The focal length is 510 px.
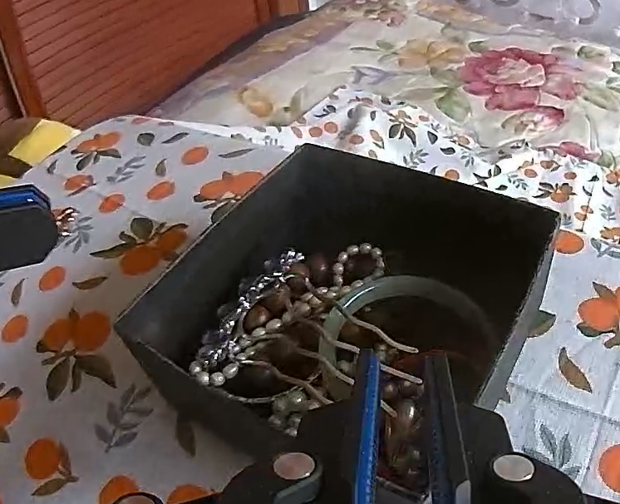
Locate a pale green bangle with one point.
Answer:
(405, 292)

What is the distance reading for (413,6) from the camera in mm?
1220

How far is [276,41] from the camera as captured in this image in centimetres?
110.2

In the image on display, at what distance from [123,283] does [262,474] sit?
0.737ft

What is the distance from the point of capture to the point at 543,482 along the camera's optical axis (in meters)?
0.069

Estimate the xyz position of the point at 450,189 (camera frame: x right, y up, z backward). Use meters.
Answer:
(0.058, 0.026, -0.206)

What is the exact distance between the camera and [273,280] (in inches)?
8.71

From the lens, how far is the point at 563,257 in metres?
0.239

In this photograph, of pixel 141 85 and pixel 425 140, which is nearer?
pixel 425 140

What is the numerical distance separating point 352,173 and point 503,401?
4.75 inches

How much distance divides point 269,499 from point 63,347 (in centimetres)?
21.9

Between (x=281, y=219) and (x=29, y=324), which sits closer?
(x=281, y=219)

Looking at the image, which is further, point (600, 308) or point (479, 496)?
point (600, 308)

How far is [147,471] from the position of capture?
0.194 meters

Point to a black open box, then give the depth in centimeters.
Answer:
[371, 205], 23.5 centimeters

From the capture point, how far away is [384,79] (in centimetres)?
100.0

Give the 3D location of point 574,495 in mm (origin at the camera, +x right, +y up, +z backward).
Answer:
(39, -38, -65)

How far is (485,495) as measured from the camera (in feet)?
0.240

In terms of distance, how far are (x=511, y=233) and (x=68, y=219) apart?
0.291 metres
